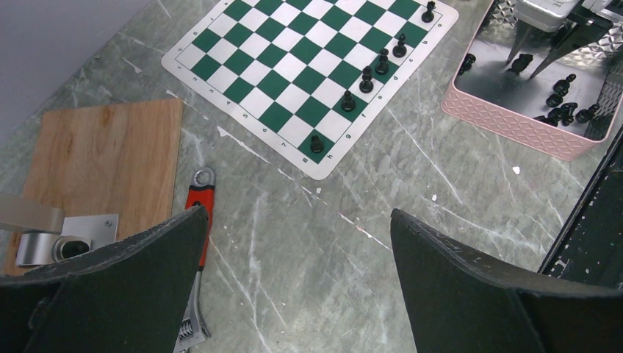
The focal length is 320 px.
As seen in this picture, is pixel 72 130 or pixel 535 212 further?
pixel 72 130

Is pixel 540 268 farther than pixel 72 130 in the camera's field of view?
No

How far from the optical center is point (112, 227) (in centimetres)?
40.8

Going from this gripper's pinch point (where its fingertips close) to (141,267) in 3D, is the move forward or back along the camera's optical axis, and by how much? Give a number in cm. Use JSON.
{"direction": "back", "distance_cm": 5.7}

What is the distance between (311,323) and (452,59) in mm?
398

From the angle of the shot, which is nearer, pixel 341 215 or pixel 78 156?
pixel 341 215

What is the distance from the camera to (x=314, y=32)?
19.11 inches

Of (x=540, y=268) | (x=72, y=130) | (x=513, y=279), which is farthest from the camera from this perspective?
(x=72, y=130)

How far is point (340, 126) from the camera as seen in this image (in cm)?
43.0

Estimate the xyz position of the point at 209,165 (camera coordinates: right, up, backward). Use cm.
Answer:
(-14.0, 1.8, -43.7)

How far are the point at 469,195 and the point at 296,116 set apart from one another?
0.806ft

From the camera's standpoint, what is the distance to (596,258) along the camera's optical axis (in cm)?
34.5

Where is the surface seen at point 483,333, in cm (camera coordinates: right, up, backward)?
(3.8, -3.4, -6.9)

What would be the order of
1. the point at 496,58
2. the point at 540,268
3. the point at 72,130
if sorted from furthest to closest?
the point at 72,130 > the point at 496,58 > the point at 540,268

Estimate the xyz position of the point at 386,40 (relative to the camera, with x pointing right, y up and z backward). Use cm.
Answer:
(11.2, 20.4, -46.6)

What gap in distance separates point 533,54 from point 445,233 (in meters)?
0.282

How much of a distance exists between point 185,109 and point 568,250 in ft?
1.713

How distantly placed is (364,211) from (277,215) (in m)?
0.109

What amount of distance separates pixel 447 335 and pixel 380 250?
11.60 inches

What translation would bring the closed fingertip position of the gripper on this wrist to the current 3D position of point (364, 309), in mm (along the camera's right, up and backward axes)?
(67, -130, -208)

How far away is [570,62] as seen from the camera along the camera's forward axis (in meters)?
0.419

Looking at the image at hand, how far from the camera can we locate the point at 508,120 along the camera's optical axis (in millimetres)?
369

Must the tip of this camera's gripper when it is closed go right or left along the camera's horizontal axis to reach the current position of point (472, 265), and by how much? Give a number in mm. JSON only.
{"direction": "right", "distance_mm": 49}

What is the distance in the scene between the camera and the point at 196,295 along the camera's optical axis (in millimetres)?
377

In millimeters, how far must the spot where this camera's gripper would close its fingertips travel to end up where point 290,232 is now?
251

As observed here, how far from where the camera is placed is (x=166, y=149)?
1.444ft

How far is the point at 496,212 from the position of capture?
37.3 cm
